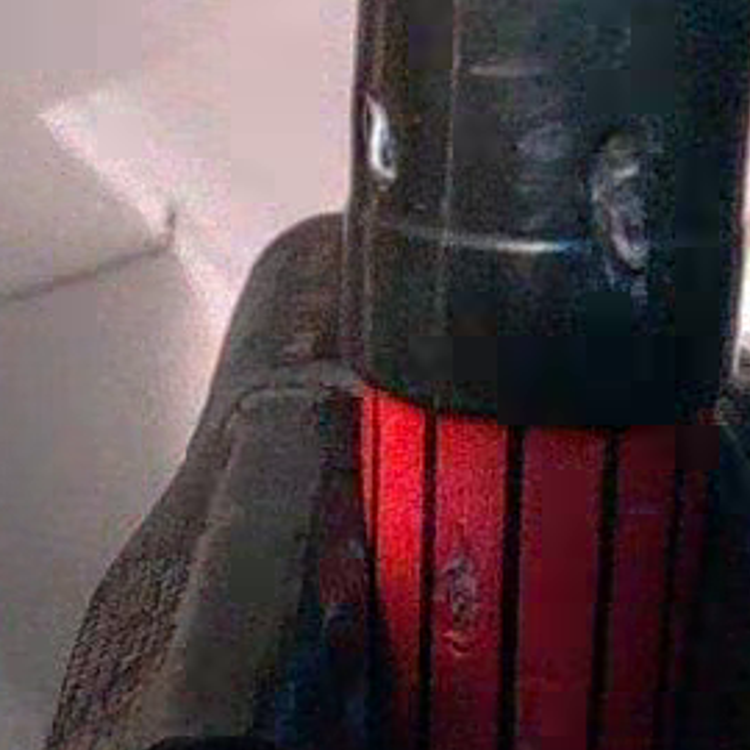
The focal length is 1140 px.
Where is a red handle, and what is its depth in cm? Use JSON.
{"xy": [534, 554], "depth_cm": 6.1}
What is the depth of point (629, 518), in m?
0.060
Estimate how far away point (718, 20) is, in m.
0.059
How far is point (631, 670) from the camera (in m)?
0.063
